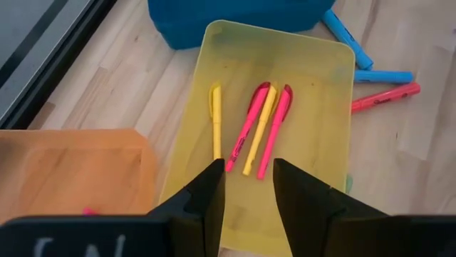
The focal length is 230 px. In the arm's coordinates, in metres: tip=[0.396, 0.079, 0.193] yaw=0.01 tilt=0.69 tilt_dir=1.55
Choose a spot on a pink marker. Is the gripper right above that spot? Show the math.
Pink marker: pixel (286, 100)
Spot straight below the gripper: (235, 196)
Offset right in the picture ≈ 0.071 m
Offset up in the picture ≈ 0.126 m
Picture right, in the arm's axes = (cos(yaw), sin(yaw)) = (cos(0.01), sin(0.01)) = (1.000, 0.010)
Picture up, in the arm's axes = (-sin(yaw), cos(yaw)) = (-0.010, 1.000)
Move = offset right × picture right + offset up × picture up = 0.071 × (1.000, 0.010) + 0.126 × (-0.010, 1.000) = (0.070, 0.127) m
Goal = tip + move = (0.396, 0.079) + (0.070, 0.127) = (0.466, 0.206) m
Distance to move = √(0.070² + 0.127²) = 0.145 m
Lined up (within 0.02 m)? 0.145 ≥ 0.02, so no
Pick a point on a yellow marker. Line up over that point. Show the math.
Yellow marker: pixel (268, 106)
Spot straight below the gripper: (235, 196)
Offset right in the picture ≈ 0.046 m
Offset up in the picture ≈ 0.118 m
Picture right, in the arm's axes = (cos(yaw), sin(yaw)) = (cos(0.01), sin(0.01)) = (1.000, 0.010)
Picture up, in the arm's axes = (-sin(yaw), cos(yaw)) = (-0.010, 1.000)
Move = offset right × picture right + offset up × picture up = 0.046 × (1.000, 0.010) + 0.118 × (-0.010, 1.000) = (0.045, 0.118) m
Goal = tip + move = (0.396, 0.079) + (0.045, 0.118) = (0.441, 0.197) m
Distance to move = √(0.045² + 0.118²) = 0.126 m
Already lined up (within 0.02 m)? 0.126 ≥ 0.02, so no
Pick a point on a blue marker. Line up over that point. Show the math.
Blue marker: pixel (331, 21)
Spot straight below the gripper: (235, 196)
Offset right in the picture ≈ 0.154 m
Offset up in the picture ≈ 0.260 m
Picture right, in the arm's axes = (cos(yaw), sin(yaw)) = (cos(0.01), sin(0.01)) = (1.000, 0.010)
Picture up, in the arm's axes = (-sin(yaw), cos(yaw)) = (-0.010, 1.000)
Move = offset right × picture right + offset up × picture up = 0.154 × (1.000, 0.010) + 0.260 × (-0.010, 1.000) = (0.151, 0.262) m
Goal = tip + move = (0.396, 0.079) + (0.151, 0.262) = (0.547, 0.341) m
Distance to move = √(0.151² + 0.262²) = 0.302 m
Already lined up (within 0.02 m)? 0.302 ≥ 0.02, so no
